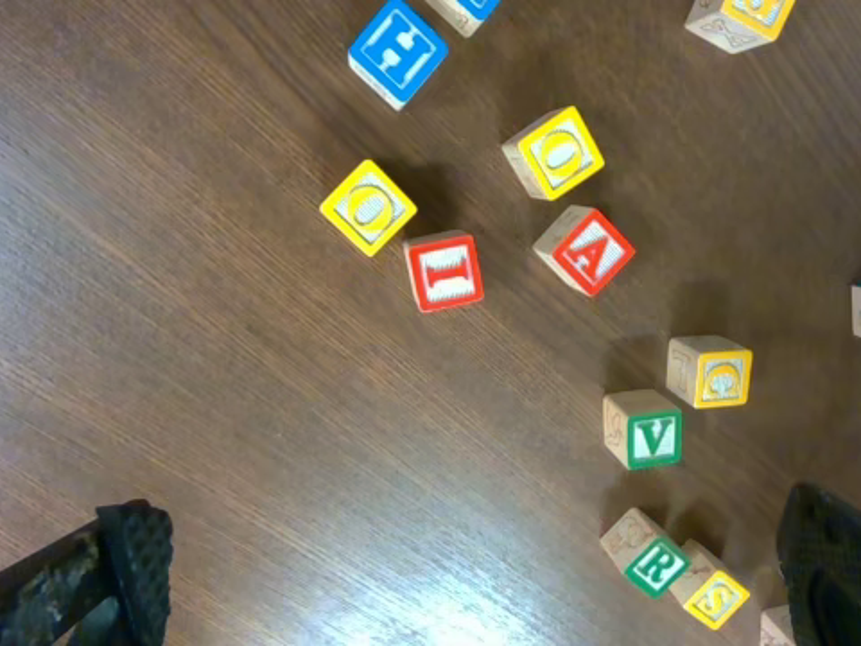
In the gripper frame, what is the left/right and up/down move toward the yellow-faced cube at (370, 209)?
left: 36mm; up: 7mm
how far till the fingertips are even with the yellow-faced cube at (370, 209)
~175mm
